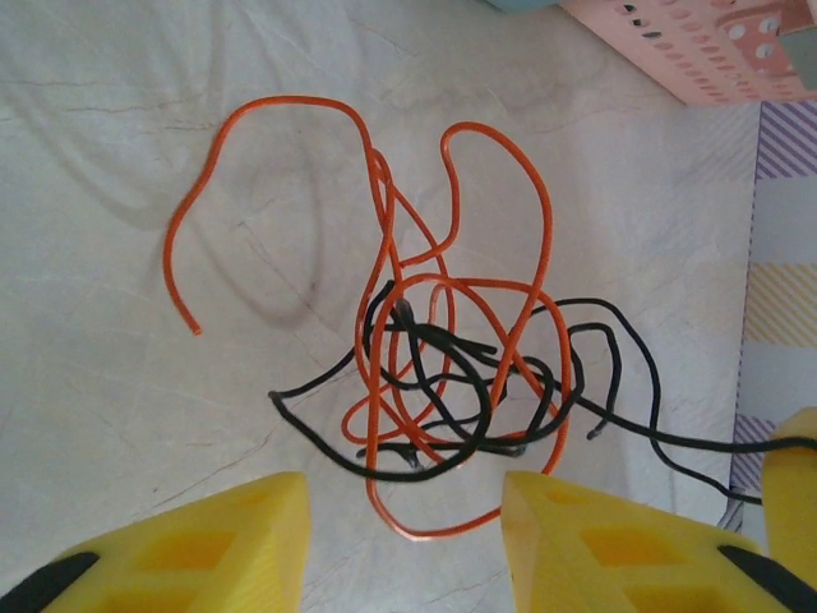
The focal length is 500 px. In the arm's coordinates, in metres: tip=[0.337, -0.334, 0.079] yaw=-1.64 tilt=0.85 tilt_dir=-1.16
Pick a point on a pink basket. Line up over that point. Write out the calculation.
Pink basket: at (712, 51)
Spot straight below the gripper: (249, 427)
Offset right in the picture ≈ 0.208 m
Offset up in the picture ≈ 0.138 m
Picture right, in the arm's axes = (cos(yaw), sin(yaw)) = (cos(-1.64), sin(-1.64)) = (-0.069, -0.998)
Picture up, in the arm's axes = (-sin(yaw), cos(yaw)) = (0.998, -0.069)
Move = offset right · picture right + offset up · picture up = 0.208 · (-0.069, -0.998) + 0.138 · (0.998, -0.069) = (0.123, -0.217) m
Target = tip + move = (0.337, -0.334) + (0.123, -0.217) = (0.460, -0.551) m
Length of the move = √(0.123² + (-0.217)²) = 0.249 m
Lined up before the move (within 0.02 m)? 0.249 ≥ 0.02, so no
